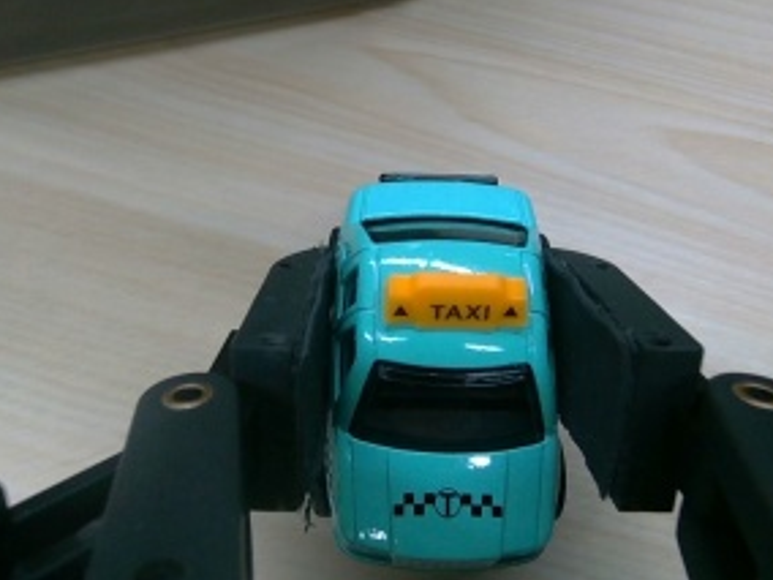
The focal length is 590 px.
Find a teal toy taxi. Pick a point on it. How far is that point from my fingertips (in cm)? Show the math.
Where the fingertips would meet: at (435, 290), depth: about 11.2 cm
Teal toy taxi: at (442, 450), depth: about 7.2 cm
Ahead = object depth - fingertip depth = 7.2 - 11.2 = -4.0 cm
Right of the fingertips: about -0.2 cm
Down from the fingertips: about 1.7 cm
Distance = sqrt(ahead^2 + right^2 + down^2) = sqrt((-4.0)^2 + (-0.2)^2 + 1.7^2) = 4.4 cm
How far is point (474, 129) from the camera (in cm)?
16.3
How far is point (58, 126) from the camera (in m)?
0.157
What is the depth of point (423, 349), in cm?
7.3
